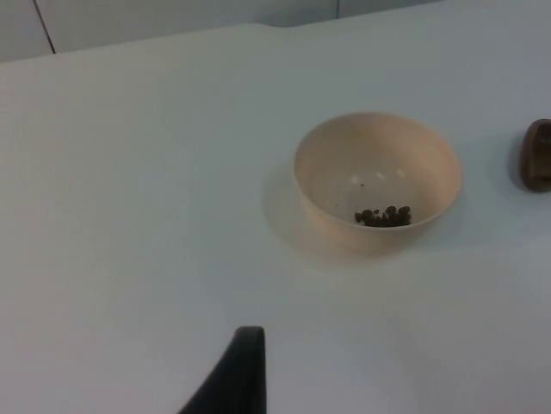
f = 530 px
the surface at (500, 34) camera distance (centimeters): 72
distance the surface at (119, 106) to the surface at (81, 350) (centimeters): 31
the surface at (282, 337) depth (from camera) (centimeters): 43
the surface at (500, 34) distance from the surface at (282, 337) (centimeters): 54
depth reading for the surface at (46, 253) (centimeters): 49
